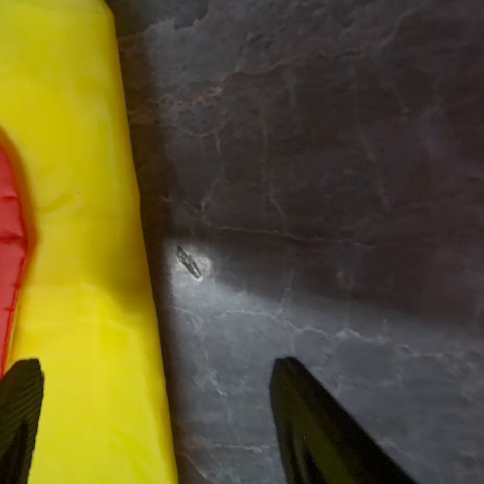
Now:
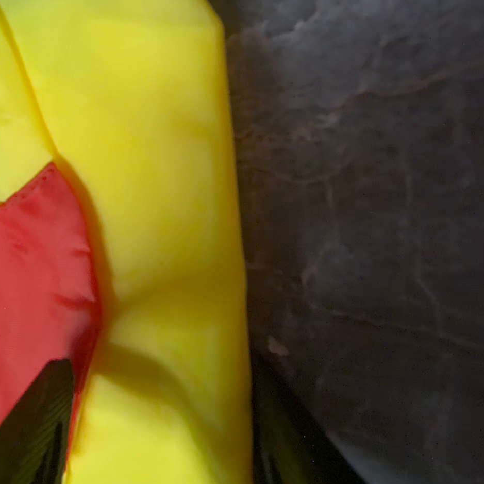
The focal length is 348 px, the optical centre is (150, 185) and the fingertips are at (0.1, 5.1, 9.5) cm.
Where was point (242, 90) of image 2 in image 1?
[158, 67]
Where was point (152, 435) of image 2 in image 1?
[77, 333]
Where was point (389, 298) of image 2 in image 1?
[255, 214]
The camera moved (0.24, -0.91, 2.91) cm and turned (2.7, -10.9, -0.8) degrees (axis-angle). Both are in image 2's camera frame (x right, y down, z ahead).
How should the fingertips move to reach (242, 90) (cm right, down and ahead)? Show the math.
Match in image 1: (158, 67)
Lens distortion: small
Without the rotation = (158, 67) rotated by (-2.7, 10.9, 0.8) degrees = (226, 83)
Parallax in x = 226 - 242 = -16 px
Pixels from centre = 226 - 150 = 76 px
Depth = (focal length * move right - pixels from centre * move ahead) / parallax = (348 * 0.24 - 76 * 2.91) / (-16) = (83.52 - 221.16) / (-16) = -137.64 / (-16) = 8.6 cm
Right of the camera ≈ 2.3 cm
Down from the camera ≈ -2.2 cm
Offset = (right, down, depth) - fingertips = (2.3, -2.2, 8.6) - (0.1, 5.1, 9.5) = (2.2, -7.3, -0.9) cm
Between the fingers? no
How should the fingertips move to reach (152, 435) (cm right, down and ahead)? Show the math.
Match in image 1: (77, 333)
Lens distortion: small
Without the rotation = (77, 333) rotated by (-2.7, 10.9, 0.8) degrees = (141, 349)
Parallax in y = 349 - 435 = -86 px
Pixels from centre = 349 - 185 = 164 px
Depth = (focal length * move down - pixels from centre * move ahead) / parallax = (348 * (-0.91) - 164 * 2.91) / (-86) = (-316.68 - 477.24) / (-86) = -793.92 / (-86) = 9.2 cm
Right of the camera ≈ 0.0 cm
Down from the camera ≈ 6.2 cm
Offset = (right, down, depth) - fingertips = (0.0, 6.2, 9.2) - (0.1, 5.1, 9.5) = (-0.1, 1.1, -0.3) cm
Between the fingers? yes
